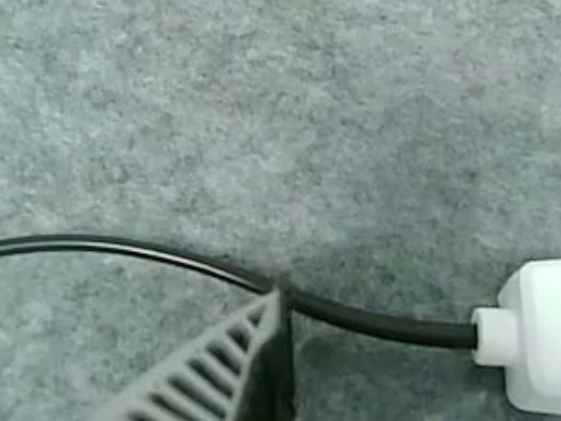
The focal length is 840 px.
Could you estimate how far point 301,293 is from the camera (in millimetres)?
177

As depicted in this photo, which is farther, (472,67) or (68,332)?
(472,67)

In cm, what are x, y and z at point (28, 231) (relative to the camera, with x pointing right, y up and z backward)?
(-5.1, -0.4, -18.2)

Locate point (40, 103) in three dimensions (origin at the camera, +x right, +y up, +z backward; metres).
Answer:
(-0.053, 0.024, -0.193)

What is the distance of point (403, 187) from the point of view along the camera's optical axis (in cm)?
19.2

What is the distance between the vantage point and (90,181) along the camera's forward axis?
0.187 metres

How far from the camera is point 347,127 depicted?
0.648 feet

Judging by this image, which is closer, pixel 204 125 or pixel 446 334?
pixel 446 334

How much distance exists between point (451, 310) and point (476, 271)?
0.011m

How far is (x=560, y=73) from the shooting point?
0.682 ft

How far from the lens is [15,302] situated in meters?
0.175

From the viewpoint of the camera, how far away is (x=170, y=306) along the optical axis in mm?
177

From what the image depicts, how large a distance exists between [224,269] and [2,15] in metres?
0.082

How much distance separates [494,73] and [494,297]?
0.194ft

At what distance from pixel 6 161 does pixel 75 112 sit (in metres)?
0.018

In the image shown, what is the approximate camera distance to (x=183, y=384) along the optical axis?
0.105 m
